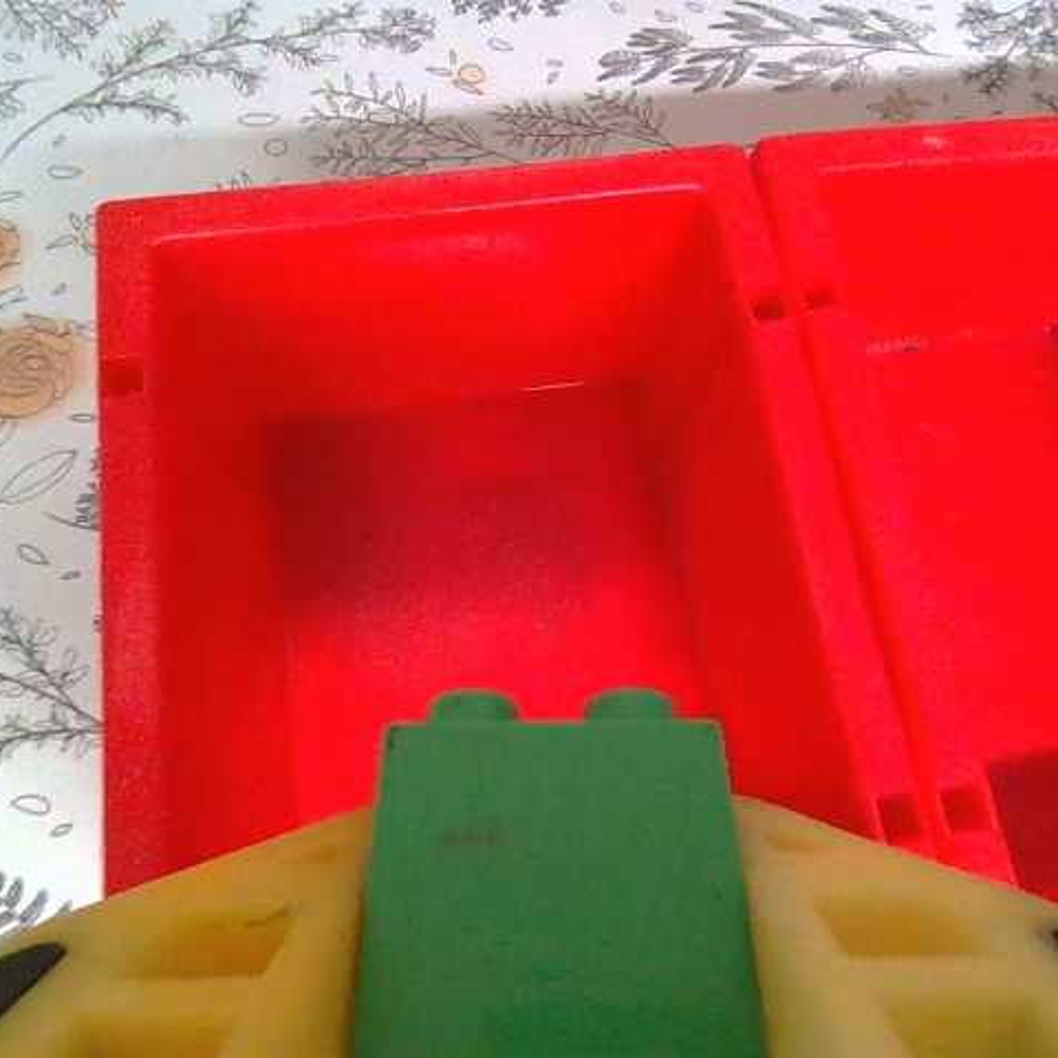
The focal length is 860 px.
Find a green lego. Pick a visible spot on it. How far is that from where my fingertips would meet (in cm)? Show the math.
Where the fingertips would meet: pixel (555, 844), depth ~ 9.4 cm
Green lego: pixel (558, 898), depth ~ 7.1 cm
Ahead = object depth - fingertip depth = 7.1 - 9.4 = -2.3 cm
Right of the fingertips ~ 0.0 cm
Down from the fingertips ~ -0.4 cm
Total distance = sqrt(ahead**2 + right**2 + down**2) = sqrt((-2.3)**2 + 0.0**2 + (-0.4)**2) = 2.3 cm
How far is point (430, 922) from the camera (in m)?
0.070
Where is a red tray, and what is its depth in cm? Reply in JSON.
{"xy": [832, 439], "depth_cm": 14.6}
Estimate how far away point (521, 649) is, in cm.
20.8
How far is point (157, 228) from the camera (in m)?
0.149
